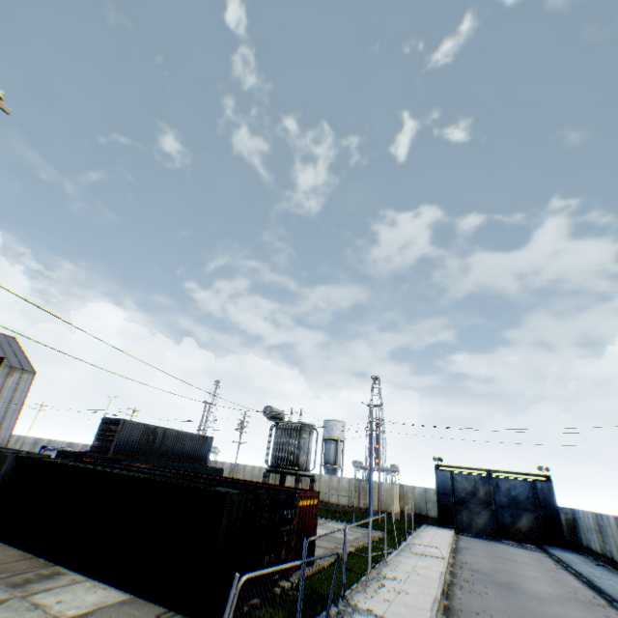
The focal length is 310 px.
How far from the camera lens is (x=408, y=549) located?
20.0m

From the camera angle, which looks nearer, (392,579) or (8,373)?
(392,579)

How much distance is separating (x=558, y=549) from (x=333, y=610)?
3038cm

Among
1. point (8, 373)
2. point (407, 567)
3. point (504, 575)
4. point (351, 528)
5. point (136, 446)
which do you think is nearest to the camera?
point (407, 567)

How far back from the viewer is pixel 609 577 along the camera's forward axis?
63.0 feet

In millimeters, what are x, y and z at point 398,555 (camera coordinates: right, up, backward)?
(5253, -14509, -18172)

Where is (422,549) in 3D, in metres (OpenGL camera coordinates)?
(7.55, -16.03, -20.56)

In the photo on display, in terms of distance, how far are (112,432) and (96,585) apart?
19474 mm

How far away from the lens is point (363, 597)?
37.1ft

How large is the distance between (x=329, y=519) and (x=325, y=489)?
707 centimetres

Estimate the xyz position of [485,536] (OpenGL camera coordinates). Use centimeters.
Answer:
(1806, -2331, -3167)

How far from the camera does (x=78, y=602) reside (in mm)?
8500

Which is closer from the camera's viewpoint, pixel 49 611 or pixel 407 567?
pixel 49 611

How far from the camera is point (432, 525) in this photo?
109 feet

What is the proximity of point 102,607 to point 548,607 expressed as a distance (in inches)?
679

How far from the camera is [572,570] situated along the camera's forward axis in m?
21.0

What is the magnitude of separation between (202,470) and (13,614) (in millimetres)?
24932

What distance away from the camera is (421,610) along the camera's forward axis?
10.8 meters

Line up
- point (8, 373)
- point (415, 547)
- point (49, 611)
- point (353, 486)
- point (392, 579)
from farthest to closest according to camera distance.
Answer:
point (8, 373), point (353, 486), point (415, 547), point (392, 579), point (49, 611)

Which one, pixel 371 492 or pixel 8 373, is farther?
pixel 8 373

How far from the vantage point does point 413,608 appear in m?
10.8

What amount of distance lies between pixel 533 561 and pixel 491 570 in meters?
7.24

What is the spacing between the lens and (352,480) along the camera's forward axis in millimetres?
35969
